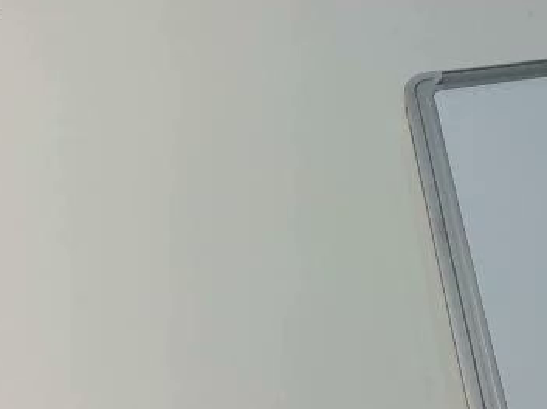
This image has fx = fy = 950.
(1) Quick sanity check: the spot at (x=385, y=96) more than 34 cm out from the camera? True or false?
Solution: True.
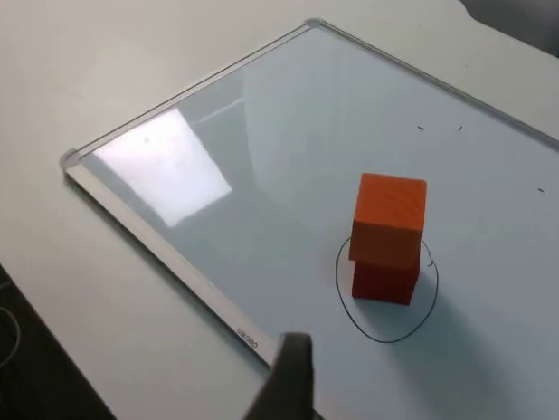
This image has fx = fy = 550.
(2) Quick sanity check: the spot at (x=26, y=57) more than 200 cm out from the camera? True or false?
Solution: False.
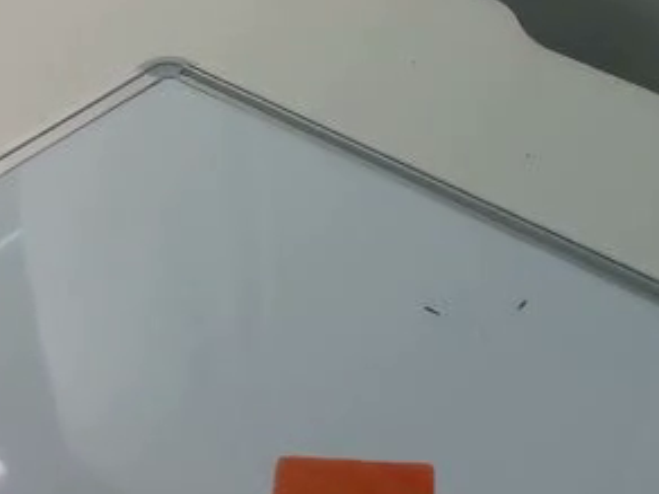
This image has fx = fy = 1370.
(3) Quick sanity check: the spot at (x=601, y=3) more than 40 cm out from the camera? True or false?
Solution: True.
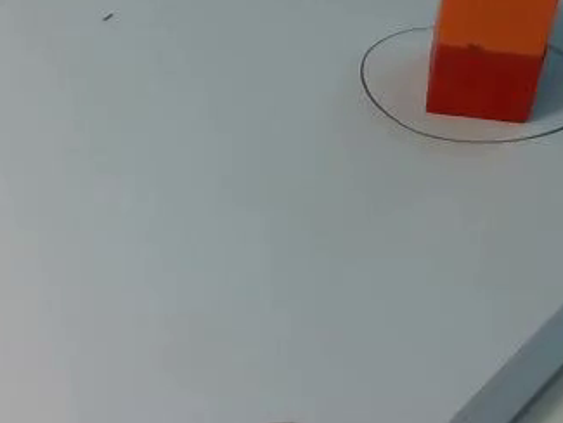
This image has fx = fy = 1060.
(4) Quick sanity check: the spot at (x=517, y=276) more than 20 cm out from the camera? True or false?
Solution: True.
